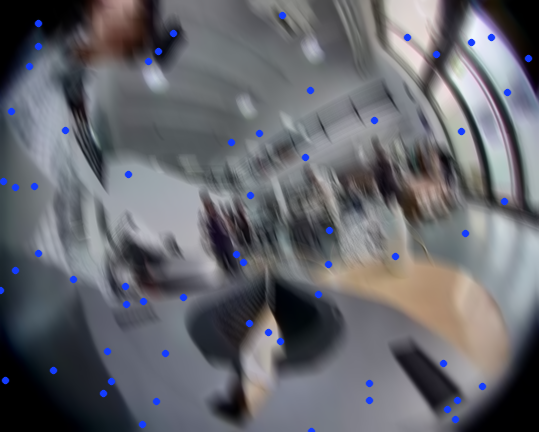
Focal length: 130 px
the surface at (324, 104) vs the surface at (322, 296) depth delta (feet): 10.9
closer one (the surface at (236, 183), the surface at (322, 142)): surface at (322, 142)
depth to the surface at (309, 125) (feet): 12.8
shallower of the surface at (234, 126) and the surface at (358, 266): surface at (358, 266)
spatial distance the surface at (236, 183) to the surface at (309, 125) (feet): 14.1
